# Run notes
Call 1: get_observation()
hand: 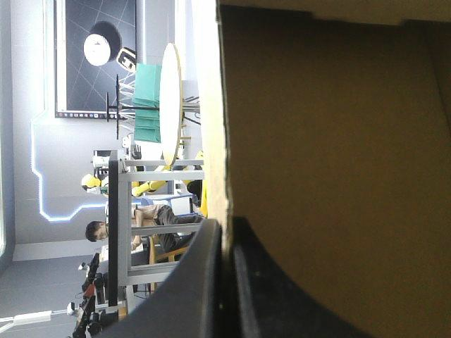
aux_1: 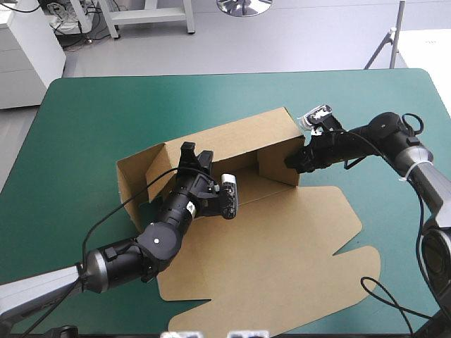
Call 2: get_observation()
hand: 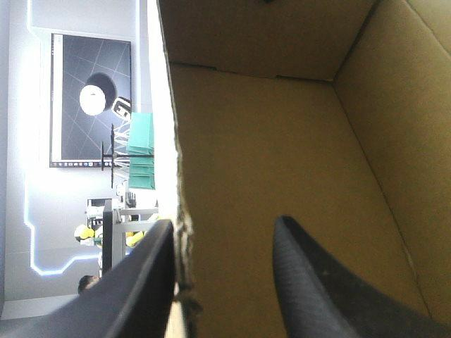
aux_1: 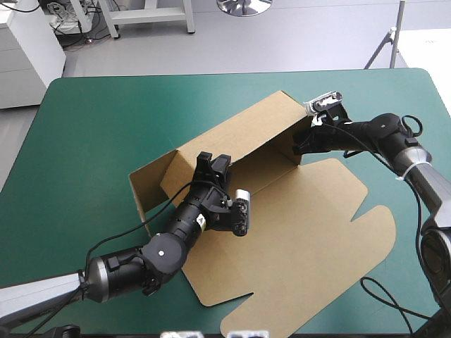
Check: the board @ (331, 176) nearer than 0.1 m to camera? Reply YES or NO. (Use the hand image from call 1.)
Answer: NO
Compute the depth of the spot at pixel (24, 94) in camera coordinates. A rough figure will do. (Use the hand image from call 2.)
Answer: 4.8 m
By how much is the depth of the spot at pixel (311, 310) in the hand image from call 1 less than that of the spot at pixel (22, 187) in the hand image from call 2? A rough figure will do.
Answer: 4.8 m
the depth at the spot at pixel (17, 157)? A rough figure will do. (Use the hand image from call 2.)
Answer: 4.8 m
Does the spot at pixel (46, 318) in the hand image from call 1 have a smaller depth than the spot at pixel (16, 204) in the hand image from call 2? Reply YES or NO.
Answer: YES
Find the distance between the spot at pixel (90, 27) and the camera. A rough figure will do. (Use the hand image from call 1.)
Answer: 5.3 m
